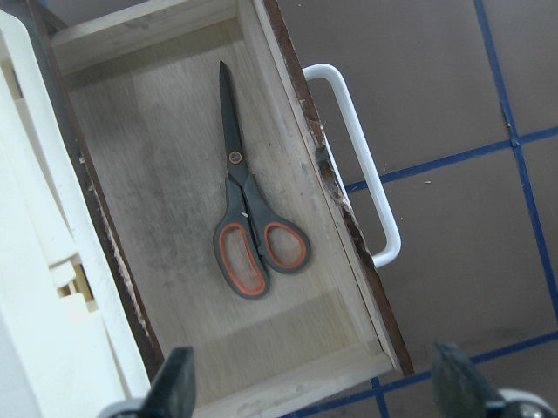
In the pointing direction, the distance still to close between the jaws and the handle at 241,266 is 18.1 centimeters.
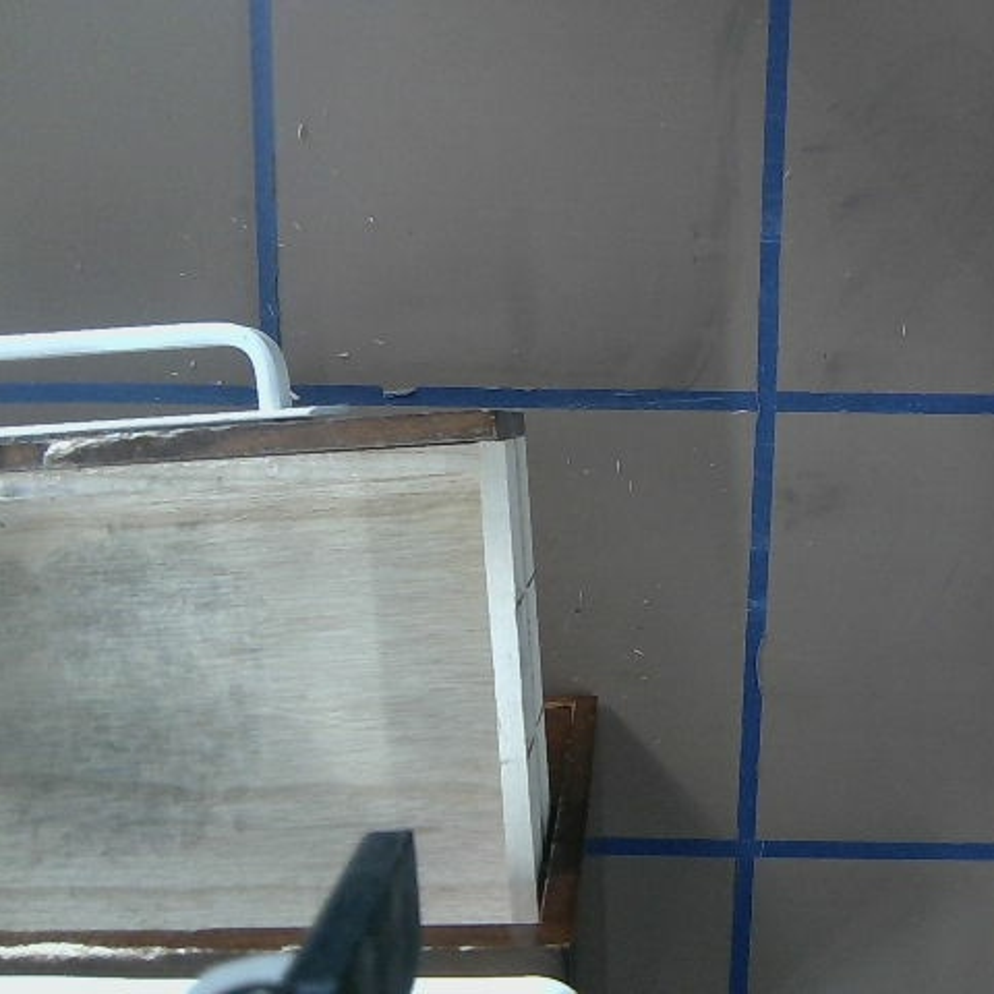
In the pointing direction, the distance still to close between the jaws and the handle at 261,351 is 17.0 centimeters.
